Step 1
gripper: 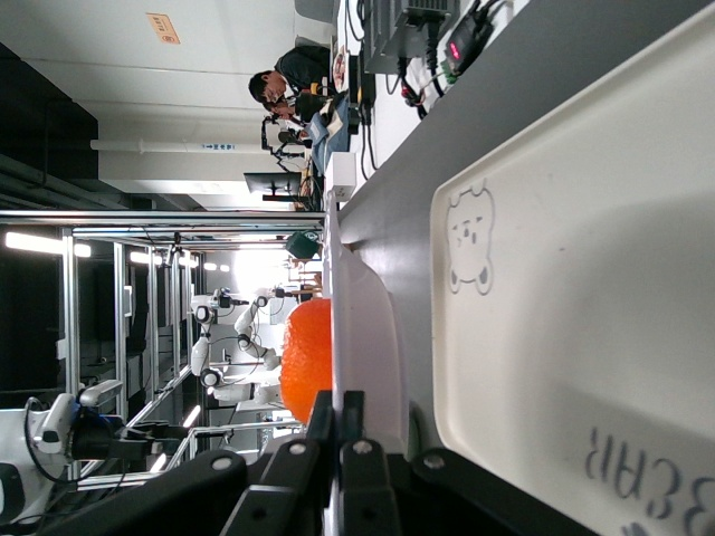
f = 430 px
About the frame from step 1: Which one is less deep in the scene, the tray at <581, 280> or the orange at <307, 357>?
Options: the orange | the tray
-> the orange
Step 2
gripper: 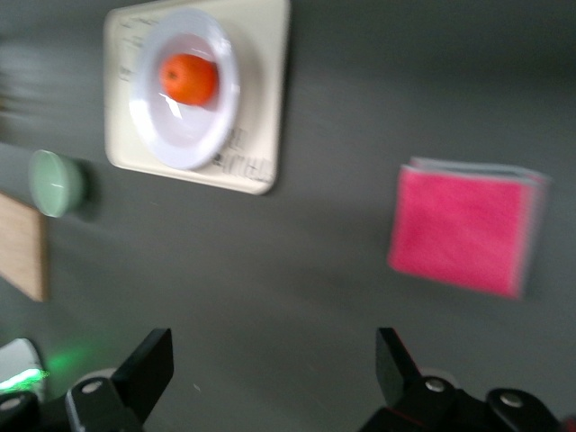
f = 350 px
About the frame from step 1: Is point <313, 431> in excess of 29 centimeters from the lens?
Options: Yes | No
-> No
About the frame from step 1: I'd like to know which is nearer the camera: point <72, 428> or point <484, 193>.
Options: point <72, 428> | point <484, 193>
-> point <484, 193>
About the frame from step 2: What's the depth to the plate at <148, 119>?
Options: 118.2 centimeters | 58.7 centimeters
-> 58.7 centimeters
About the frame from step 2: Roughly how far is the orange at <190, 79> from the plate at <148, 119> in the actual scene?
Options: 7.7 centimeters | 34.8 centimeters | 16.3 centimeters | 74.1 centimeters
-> 16.3 centimeters
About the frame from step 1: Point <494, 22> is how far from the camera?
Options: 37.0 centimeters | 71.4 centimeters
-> 37.0 centimeters
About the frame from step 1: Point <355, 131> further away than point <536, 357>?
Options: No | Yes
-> Yes
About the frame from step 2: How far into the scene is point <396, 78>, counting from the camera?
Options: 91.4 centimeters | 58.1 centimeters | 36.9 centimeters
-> 36.9 centimeters
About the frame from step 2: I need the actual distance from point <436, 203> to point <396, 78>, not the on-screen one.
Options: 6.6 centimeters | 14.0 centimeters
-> 14.0 centimeters
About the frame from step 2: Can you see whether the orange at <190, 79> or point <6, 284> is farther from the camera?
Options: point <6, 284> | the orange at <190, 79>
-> point <6, 284>
